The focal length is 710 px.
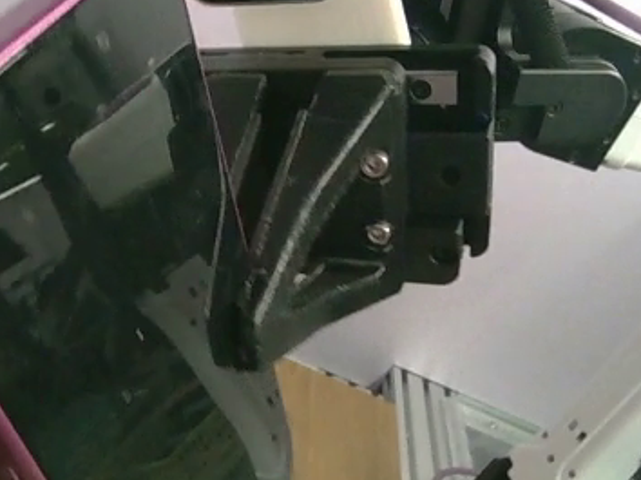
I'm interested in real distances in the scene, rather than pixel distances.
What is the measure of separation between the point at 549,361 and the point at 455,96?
732 mm

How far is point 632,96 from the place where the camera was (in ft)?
1.00

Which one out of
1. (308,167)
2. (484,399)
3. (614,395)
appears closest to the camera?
(308,167)

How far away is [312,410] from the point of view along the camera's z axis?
2.436 ft

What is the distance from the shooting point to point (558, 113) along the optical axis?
27.9 cm

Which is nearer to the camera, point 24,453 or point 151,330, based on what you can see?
point 24,453

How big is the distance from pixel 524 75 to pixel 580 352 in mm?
668

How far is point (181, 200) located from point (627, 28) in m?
0.30

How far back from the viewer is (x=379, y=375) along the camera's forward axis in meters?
0.89

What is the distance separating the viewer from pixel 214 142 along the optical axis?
0.13 meters

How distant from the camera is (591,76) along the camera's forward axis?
27.3 cm

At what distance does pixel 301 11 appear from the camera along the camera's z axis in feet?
0.66

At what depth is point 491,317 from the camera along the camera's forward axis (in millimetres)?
844

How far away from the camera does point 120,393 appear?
10.2 cm

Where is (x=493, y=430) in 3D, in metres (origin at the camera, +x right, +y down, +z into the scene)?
(0.205, 0.226, 0.862)

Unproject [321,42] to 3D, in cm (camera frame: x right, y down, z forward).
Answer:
(0.0, -5.8, 20.5)

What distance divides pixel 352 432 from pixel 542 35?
550mm

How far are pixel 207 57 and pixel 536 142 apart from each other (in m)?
0.14

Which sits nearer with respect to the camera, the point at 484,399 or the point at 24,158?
the point at 24,158

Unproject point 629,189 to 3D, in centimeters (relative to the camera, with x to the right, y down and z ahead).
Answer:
(33.0, -5.5, 76.6)

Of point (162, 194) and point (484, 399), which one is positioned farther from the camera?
point (484, 399)

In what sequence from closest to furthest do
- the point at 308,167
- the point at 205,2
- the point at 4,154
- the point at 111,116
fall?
the point at 4,154, the point at 111,116, the point at 308,167, the point at 205,2

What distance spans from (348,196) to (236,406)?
0.218 feet
